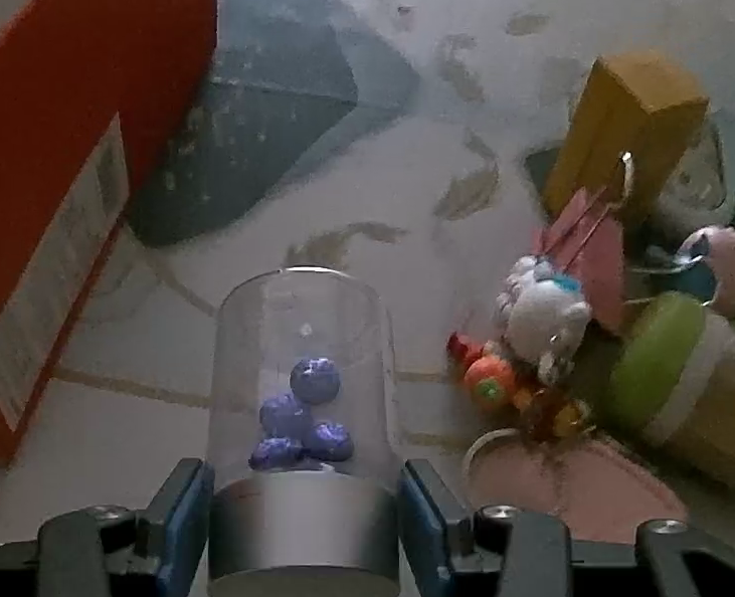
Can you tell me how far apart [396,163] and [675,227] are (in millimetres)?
112

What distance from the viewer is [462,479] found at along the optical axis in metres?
0.219

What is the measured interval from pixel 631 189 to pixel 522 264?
0.049 metres

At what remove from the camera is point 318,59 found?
1.069 ft

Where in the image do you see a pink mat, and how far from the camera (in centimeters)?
(573, 489), 19.6 centimeters

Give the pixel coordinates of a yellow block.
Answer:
(624, 129)

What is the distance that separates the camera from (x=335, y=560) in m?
0.114

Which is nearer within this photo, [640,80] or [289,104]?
[640,80]

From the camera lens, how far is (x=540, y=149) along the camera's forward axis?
0.310 metres

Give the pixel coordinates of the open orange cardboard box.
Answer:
(71, 189)

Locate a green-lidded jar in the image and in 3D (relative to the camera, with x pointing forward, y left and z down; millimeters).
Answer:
(714, 410), at (198, -100, 32)

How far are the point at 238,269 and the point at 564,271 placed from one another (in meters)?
0.109

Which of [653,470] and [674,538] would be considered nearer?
[674,538]

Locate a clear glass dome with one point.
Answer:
(301, 391)

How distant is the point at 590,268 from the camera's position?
0.236 m

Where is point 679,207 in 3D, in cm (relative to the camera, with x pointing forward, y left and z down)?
(27.6, -12.3, -3.5)

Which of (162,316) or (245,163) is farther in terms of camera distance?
(245,163)

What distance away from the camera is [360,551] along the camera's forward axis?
11.7 centimetres

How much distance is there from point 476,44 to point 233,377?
0.260 metres

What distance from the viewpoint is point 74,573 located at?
0.084m

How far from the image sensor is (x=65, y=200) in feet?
0.666

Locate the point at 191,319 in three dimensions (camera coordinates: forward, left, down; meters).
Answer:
(0.242, 0.057, 0.007)
